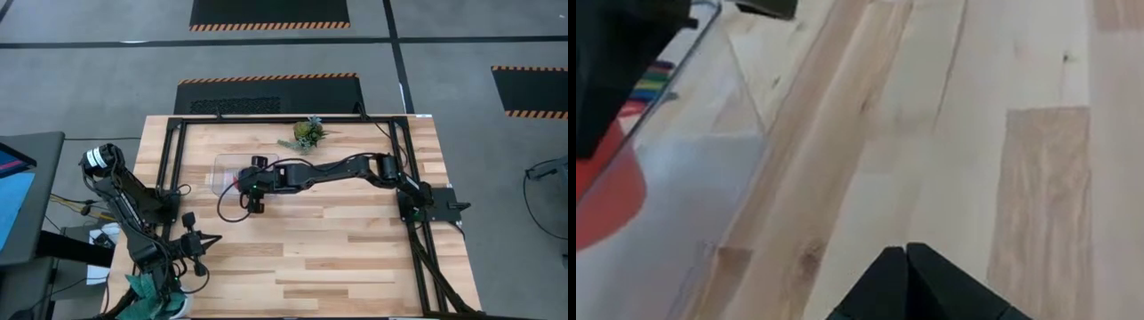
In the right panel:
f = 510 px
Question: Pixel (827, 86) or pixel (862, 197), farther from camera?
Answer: Pixel (827, 86)

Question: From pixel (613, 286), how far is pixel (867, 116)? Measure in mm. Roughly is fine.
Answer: 188 millimetres

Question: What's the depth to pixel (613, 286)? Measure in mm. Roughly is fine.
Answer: 295 millimetres

